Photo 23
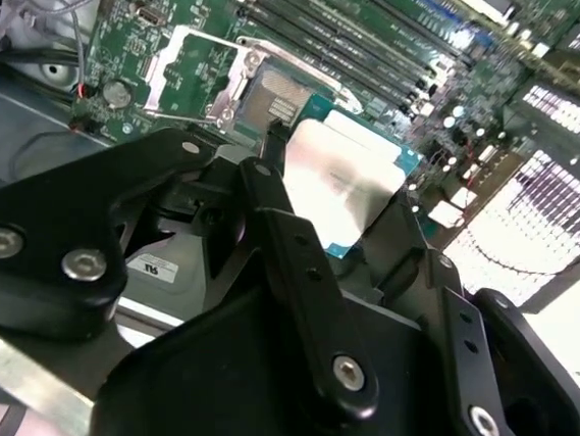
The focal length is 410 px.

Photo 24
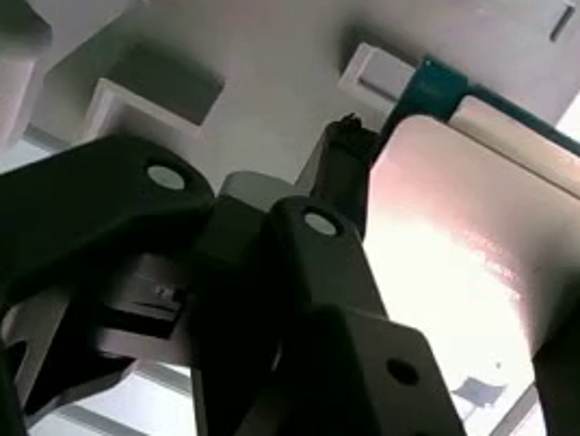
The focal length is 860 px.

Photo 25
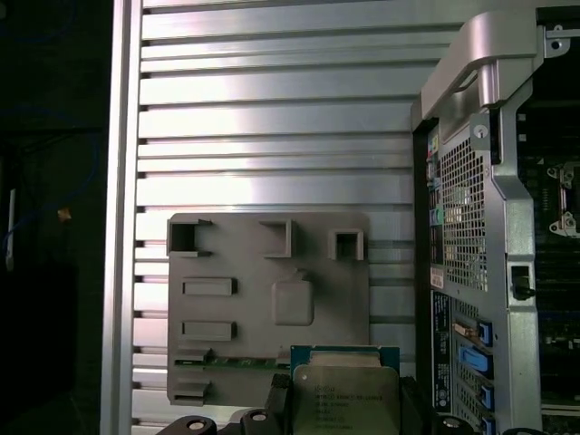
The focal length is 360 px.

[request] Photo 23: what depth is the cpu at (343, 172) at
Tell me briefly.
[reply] Around 15.0 cm.
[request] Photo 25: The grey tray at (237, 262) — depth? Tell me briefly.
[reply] That's 38.7 cm.
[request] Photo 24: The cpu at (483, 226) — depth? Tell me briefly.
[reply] Somewhere near 15.1 cm.
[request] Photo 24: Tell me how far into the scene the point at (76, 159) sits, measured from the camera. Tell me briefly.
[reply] Estimated at 11.3 cm.
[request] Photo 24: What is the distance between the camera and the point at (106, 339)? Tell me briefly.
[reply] The camera is 11.7 cm from the point at (106, 339).
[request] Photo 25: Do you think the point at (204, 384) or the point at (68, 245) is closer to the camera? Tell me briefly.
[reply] Going with the point at (204, 384).
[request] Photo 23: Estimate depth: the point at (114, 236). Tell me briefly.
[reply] 7.5 cm, roughly.
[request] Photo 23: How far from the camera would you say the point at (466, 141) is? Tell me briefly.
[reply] 30.4 cm, roughly.
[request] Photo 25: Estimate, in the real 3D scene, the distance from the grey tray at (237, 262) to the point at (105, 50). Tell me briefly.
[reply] Close to 127.2 cm.
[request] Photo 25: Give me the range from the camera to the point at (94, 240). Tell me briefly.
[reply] Roughly 125.0 cm.
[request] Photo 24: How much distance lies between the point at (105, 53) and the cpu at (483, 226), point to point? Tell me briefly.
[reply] Around 19.2 cm, point to point.
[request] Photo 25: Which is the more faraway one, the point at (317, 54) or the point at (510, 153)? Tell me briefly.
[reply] The farther one is the point at (317, 54).
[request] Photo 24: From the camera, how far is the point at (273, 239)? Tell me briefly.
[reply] It's about 11.5 cm away.
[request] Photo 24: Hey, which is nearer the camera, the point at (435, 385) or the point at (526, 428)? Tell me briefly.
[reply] It looks like the point at (435, 385) is nearer.
